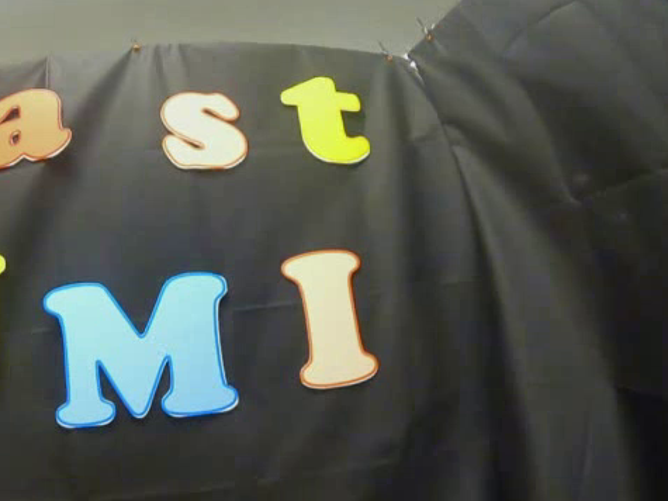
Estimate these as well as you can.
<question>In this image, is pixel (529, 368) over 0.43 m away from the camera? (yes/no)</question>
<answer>Yes.</answer>
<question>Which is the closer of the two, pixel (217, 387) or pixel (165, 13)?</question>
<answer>Pixel (217, 387).</answer>
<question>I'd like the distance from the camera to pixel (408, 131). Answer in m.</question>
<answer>1.210 m.</answer>
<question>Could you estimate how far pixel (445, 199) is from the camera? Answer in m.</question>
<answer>1.139 m.</answer>
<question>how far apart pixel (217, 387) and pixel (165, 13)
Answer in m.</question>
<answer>2.238 m.</answer>
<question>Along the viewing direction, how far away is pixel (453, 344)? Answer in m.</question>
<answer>1.000 m.</answer>
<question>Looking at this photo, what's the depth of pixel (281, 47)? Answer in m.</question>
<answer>1.232 m.</answer>
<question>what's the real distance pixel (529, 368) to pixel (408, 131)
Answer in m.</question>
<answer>0.723 m.</answer>
